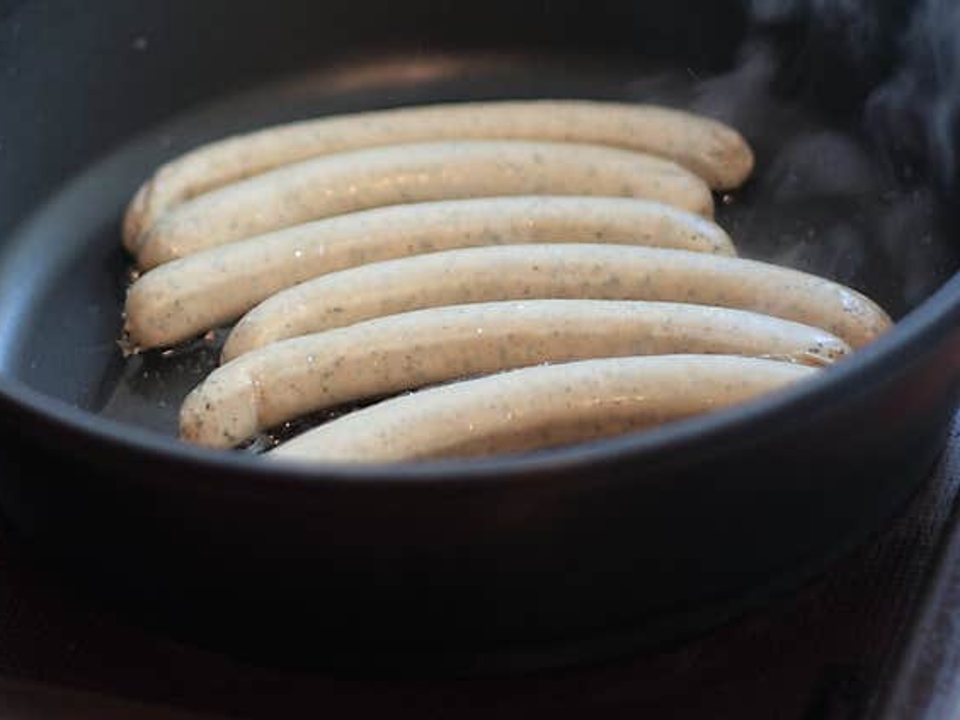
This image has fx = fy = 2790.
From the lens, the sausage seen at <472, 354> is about 66.0 cm away.
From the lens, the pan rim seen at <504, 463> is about 55.6 cm away.
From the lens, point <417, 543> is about 56.9 cm away.
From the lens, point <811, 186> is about 73.4 cm away.
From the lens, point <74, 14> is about 75.0 cm away.
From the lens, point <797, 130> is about 75.1 cm away.
